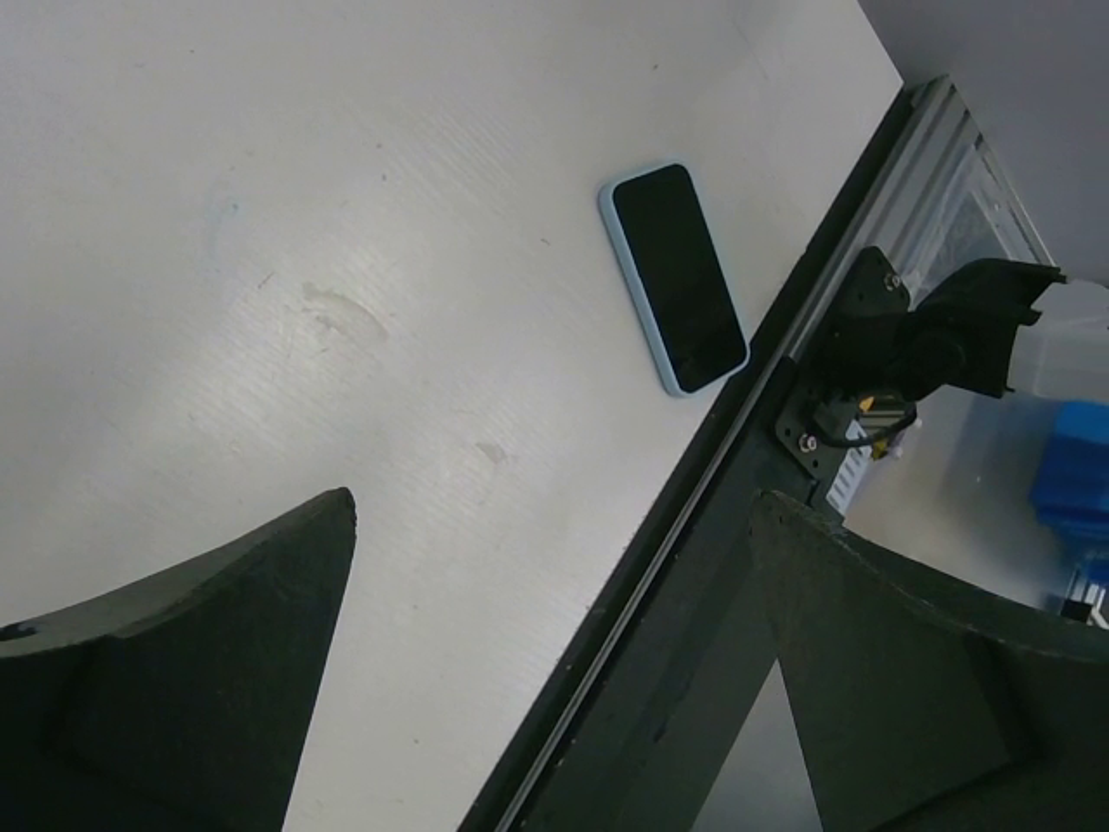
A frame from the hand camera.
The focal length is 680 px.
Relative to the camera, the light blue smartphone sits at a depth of 443 mm.
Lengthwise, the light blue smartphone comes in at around 145 mm.
